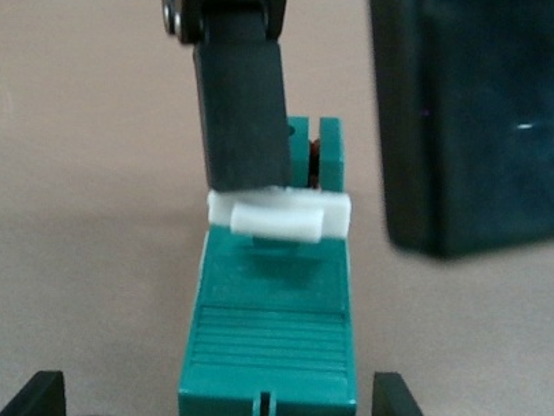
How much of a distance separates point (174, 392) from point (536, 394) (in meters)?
0.107

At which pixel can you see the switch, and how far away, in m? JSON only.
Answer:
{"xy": [272, 335], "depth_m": 0.137}

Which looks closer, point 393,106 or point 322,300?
point 393,106

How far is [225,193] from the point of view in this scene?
136 millimetres

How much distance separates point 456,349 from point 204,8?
5.01 inches

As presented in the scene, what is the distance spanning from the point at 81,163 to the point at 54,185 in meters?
0.019

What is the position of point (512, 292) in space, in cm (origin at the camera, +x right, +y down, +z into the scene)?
(8.2, 3.0, 18.9)

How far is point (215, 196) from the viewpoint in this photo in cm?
13.8

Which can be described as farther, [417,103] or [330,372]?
[330,372]

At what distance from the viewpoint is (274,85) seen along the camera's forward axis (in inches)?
5.43

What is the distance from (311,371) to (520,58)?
0.276ft

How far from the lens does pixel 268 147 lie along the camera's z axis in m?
0.137

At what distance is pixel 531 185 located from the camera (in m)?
0.082

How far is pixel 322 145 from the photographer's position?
17.4 cm

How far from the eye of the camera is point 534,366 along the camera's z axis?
0.166m

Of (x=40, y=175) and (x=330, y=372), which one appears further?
(x=40, y=175)

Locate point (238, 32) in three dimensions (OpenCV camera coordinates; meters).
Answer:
(-0.010, -0.046, 0.138)

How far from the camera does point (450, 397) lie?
15.7 centimetres
